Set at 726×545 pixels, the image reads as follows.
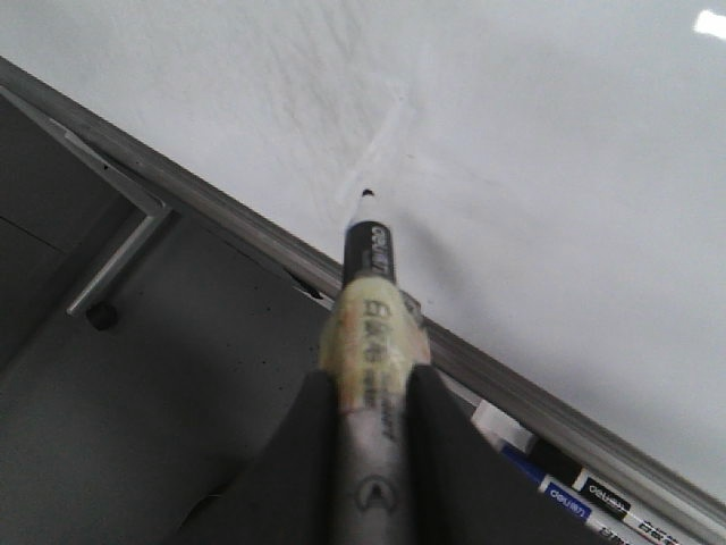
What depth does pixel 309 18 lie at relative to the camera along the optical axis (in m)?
0.227

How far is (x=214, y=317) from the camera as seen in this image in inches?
47.79

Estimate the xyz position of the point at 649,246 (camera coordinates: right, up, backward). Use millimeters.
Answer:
(93, 5, -185)

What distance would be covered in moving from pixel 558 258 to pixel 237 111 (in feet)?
0.542

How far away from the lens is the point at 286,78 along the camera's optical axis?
246 mm

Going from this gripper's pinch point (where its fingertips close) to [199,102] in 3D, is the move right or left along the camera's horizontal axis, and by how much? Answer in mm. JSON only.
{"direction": "left", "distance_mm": 87}

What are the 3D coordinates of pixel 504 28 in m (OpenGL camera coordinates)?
(0.045, 0.076, -0.185)

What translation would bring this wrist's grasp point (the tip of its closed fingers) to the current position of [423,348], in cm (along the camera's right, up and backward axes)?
(1.3, 1.1, -1.4)

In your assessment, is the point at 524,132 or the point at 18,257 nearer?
the point at 524,132

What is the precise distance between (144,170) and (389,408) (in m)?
0.273

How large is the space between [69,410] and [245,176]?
3.743ft

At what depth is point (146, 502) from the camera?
1.088 metres

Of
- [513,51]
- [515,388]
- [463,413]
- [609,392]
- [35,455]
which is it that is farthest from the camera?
[35,455]

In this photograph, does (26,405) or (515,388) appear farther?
(26,405)

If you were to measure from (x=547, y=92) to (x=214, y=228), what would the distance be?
0.215 meters

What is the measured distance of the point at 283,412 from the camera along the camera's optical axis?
1102 mm

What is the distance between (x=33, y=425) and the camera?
1207 mm

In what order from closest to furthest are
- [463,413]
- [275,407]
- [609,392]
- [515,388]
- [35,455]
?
[463,413] → [609,392] → [515,388] → [275,407] → [35,455]

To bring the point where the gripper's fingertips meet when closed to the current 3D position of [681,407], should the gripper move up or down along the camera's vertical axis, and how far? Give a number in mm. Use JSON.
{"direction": "down", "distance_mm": 20}

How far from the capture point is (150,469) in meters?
1.113

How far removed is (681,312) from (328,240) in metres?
0.152

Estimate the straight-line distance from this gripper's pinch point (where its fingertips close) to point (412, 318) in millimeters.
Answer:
27

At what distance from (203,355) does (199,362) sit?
17mm

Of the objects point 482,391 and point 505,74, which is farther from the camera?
point 482,391

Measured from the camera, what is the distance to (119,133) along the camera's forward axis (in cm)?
33.4

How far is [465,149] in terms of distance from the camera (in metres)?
0.209

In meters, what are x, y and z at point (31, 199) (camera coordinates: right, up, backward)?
(-0.661, 0.121, -1.101)
